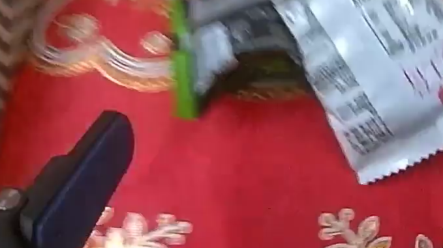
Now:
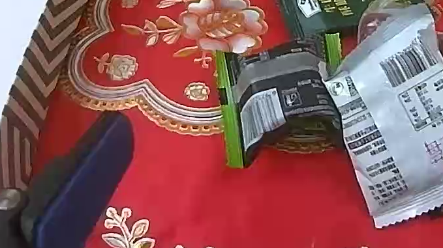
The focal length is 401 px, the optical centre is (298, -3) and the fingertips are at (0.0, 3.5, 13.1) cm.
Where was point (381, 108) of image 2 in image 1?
[345, 33]
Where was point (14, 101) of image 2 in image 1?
out of view
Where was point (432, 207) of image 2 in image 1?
[426, 155]
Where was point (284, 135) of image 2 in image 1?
[245, 80]
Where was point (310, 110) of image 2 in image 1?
[263, 45]
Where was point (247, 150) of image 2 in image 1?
[201, 98]
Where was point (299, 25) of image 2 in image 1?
out of view
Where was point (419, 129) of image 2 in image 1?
[394, 56]
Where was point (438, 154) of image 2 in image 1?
[423, 86]
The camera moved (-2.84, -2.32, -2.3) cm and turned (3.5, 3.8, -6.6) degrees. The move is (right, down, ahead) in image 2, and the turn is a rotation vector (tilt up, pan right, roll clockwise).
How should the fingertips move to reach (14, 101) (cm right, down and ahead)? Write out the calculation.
Match in image 1: out of view, so can't triangulate
Estimated depth ≈ 13.6 cm
Right of the camera ≈ -12.2 cm
Down from the camera ≈ 4.5 cm
From the fingertips = (right, down, depth) − fingertips = (-12.2, 4.5, 13.6) − (0.0, 3.5, 13.1) = (-12.2, 1.0, 0.5) cm
Between the fingers? no
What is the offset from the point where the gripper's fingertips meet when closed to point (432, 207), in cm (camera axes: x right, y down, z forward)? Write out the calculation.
Match in image 1: (426, 155)
Lens distortion: too large to triangulate
Estimated depth ≈ 14.5 cm
Right of the camera ≈ 5.6 cm
Down from the camera ≈ 8.9 cm
From the fingertips = (right, down, depth) − fingertips = (5.6, 8.9, 14.5) − (0.0, 3.5, 13.1) = (5.6, 5.4, 1.4) cm
Between the fingers? no
